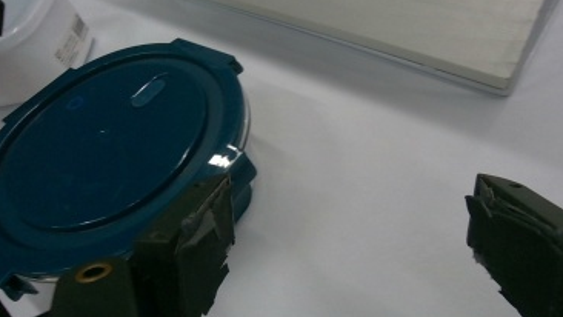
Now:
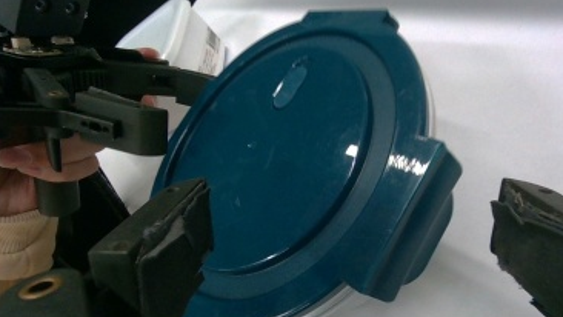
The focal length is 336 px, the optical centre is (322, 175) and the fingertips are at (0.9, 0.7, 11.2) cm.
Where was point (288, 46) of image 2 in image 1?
[154, 61]
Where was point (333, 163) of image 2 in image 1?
[169, 154]
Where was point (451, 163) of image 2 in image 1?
[249, 166]
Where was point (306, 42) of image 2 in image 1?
[170, 61]
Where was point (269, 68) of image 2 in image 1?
[134, 74]
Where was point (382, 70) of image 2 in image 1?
[220, 98]
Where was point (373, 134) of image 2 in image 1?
[203, 139]
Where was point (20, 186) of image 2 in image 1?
out of view
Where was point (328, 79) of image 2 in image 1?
[180, 94]
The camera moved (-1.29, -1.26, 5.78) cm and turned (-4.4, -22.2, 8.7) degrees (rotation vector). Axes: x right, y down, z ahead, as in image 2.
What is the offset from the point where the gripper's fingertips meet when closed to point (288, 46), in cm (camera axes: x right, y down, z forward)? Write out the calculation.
Match in image 1: (154, 61)
Lens distortion: small
Corrected for the turn = (154, 61) rotated by (4.4, 22.2, -8.7) degrees = (279, 61)
Disparity in y = 61 − 46 = 15 px
Pixels from centre = 61 − 175 = -114 px
Depth = (focal length × move down − pixels from centre × move ahead) / disparity = (336 × (-1.26) − (-114) × 5.78) / 15 = (-423.36 − (-658.92)) / 15 = 235.56 / 15 = 15.7 cm
Right of the camera = (x − centre x) × depth / focal length = (288 − 322) × 15.7 / 336 = -1.6 cm
Down from the camera = (y − centre y) × depth / focal length = (46 − 175) × 15.7 / 336 = -6.0 cm
From the fingertips = (right, down, depth) − fingertips = (-1.6, -6.0, 15.7) − (0.9, 0.7, 11.2) = (-2.5, -6.7, 4.5) cm
Would closing now pinch that exact spot? no
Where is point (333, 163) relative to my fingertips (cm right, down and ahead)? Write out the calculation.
Match in image 1: (169, 154)
Lens distortion: small
Corrected for the turn = (169, 154) rotated by (4.4, 22.2, -8.7) degrees = (305, 143)
Disparity in x = 305 − 333 = -28 px
Pixels from centre = 305 − 322 = -17 px
Depth = (focal length × move right − pixels from centre × move ahead) / disparity = (336 × (-1.29) − (-17) × 5.78) / (-28) = (-433.44 − (-98.26)) / (-28) = -335.18 / (-28) = 12.0 cm
Right of the camera = (x − centre x) × depth / focal length = (333 − 322) × 12.0 / 336 = 0.4 cm
Down from the camera = (y − centre y) × depth / focal length = (163 − 175) × 12.0 / 336 = -0.4 cm
From the fingertips = (right, down, depth) − fingertips = (0.4, -0.4, 12.0) − (0.9, 0.7, 11.2) = (-0.5, -1.1, 0.8) cm
Would closing now pinch that exact spot? maybe
